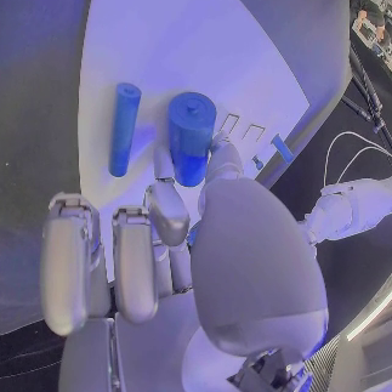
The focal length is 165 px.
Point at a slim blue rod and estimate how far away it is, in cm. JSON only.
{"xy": [124, 128], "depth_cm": 8.4}
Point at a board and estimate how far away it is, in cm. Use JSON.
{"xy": [194, 13], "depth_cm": 7.1}
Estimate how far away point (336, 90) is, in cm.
36.5
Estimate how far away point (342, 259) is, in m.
0.74
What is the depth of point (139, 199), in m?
0.17
